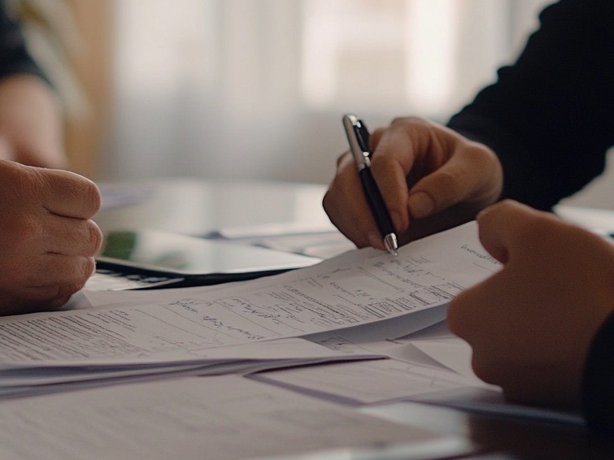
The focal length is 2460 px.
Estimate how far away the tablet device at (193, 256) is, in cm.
150.2
